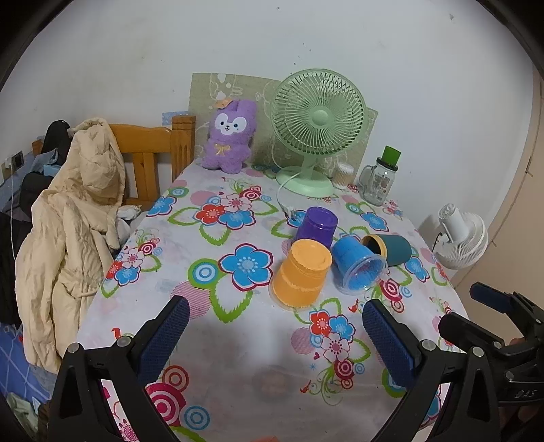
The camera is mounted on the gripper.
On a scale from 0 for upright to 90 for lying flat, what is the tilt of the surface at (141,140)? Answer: 0°
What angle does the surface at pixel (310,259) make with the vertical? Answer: 87°
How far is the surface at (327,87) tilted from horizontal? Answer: 78°
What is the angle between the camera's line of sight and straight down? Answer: 55°
